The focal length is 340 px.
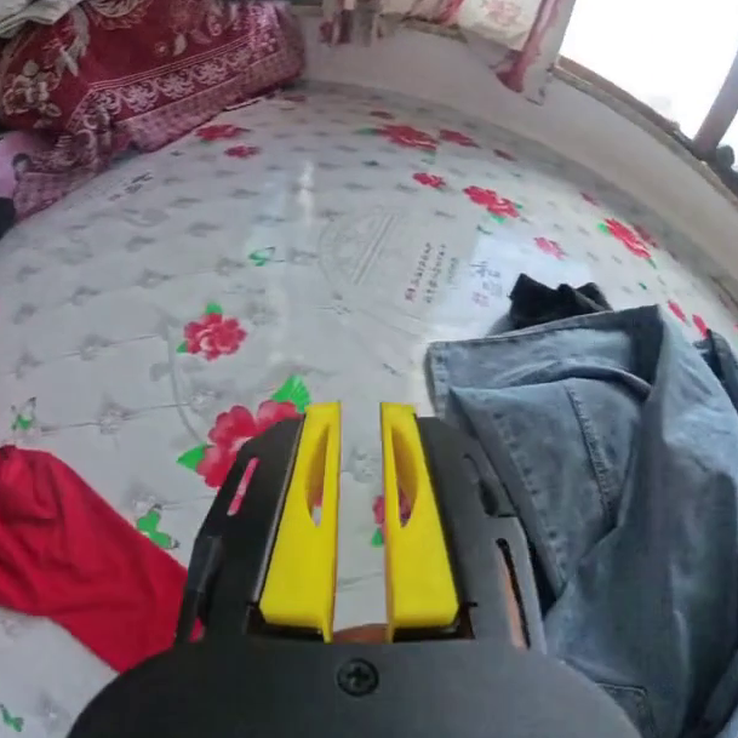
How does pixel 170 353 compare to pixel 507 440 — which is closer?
pixel 507 440

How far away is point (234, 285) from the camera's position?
1.561 feet

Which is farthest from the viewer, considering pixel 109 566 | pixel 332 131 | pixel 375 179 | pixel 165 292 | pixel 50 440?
pixel 332 131

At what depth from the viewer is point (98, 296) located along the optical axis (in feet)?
1.386

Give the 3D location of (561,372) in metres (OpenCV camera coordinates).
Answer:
(0.205, -0.001, 0.332)

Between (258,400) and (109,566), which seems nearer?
(109,566)

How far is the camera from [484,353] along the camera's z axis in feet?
1.427

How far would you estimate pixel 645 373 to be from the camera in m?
0.329

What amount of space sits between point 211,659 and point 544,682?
5.6 cm

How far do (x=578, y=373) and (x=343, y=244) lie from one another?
0.420 metres

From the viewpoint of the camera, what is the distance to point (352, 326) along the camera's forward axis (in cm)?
46.7

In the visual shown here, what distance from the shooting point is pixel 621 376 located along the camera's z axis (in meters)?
0.303

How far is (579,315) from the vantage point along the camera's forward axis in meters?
0.420

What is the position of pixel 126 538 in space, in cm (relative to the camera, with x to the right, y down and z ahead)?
(-24.1, 16.3, 25.4)

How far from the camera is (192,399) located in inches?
14.29

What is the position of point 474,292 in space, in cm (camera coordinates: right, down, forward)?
(17.9, -13.1, 55.9)

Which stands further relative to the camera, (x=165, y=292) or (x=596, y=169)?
(x=596, y=169)

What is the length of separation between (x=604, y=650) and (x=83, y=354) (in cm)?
67.7

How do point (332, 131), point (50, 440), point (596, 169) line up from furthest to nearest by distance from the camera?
point (596, 169)
point (332, 131)
point (50, 440)

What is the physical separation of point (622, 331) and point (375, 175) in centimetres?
63.0

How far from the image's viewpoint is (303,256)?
536 mm

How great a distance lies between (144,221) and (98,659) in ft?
2.290

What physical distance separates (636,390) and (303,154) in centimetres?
85.1
